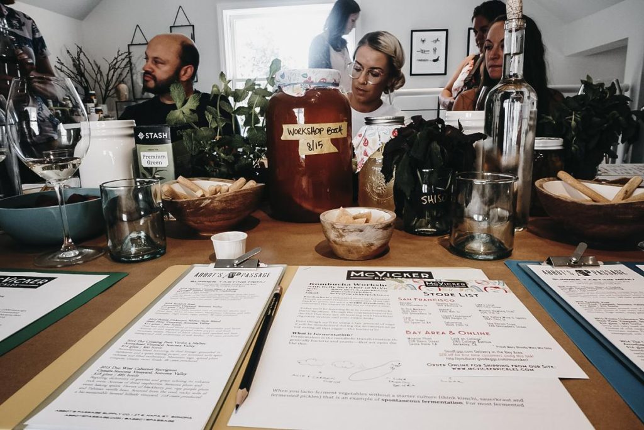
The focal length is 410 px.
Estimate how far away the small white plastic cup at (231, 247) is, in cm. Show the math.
Endpoints: (210, 239), (247, 239)
True size: about 5.8 cm
Apparent size = 247 - 210 = 37 px
Depth = focal length * true size / apparent size = 410 * 5.8 / 37 = 64.3 cm
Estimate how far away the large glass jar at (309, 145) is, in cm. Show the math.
Endpoints: (307, 68), (311, 222)
True size: about 33.6 cm
Apparent size = sqrt((311 - 307)^2 + (222 - 68)^2) = 154 px
Depth = focal length * true size / apparent size = 410 * 33.6 / 154 = 89.5 cm
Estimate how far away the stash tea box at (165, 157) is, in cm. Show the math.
Endpoints: (161, 125), (161, 182)
True size: about 13.1 cm
Apparent size = 182 - 125 = 57 px
Depth = focal length * true size / apparent size = 410 * 13.1 / 57 = 94.2 cm
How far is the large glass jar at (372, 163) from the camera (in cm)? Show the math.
Endpoints: (383, 116), (372, 207)
True size: about 20.3 cm
Apparent size = sqrt((383 - 372)^2 + (207 - 116)^2) = 92 px
Depth = focal length * true size / apparent size = 410 * 20.3 / 92 = 90.5 cm
